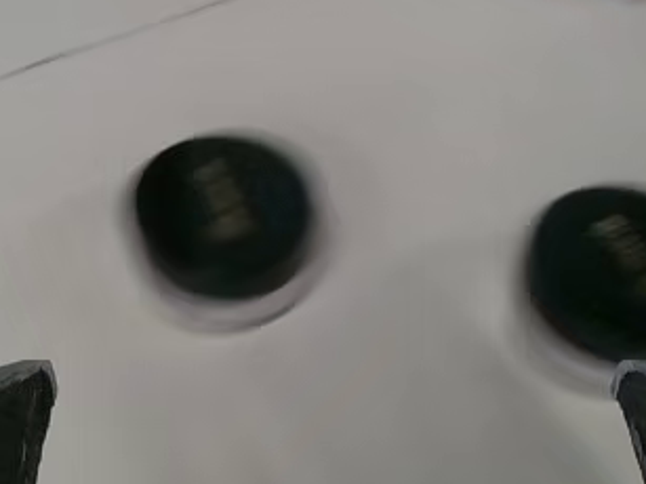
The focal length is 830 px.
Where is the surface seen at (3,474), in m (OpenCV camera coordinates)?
(-0.033, 0.024, 0.080)

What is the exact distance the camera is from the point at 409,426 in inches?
8.12

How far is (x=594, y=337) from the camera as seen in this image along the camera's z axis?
0.642ft

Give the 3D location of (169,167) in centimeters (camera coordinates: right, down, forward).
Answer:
(-4.3, -2.1, 23.0)

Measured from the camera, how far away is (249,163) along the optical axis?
23.2 cm

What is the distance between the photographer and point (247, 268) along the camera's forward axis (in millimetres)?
211

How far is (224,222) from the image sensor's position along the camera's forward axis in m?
0.22

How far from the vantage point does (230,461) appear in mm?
200

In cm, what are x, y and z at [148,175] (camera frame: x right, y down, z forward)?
(-4.8, -1.8, 22.8)

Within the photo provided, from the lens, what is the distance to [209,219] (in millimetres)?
219

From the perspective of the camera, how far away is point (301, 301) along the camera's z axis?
9.22 inches

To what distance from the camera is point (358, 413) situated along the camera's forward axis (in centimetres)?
20.9
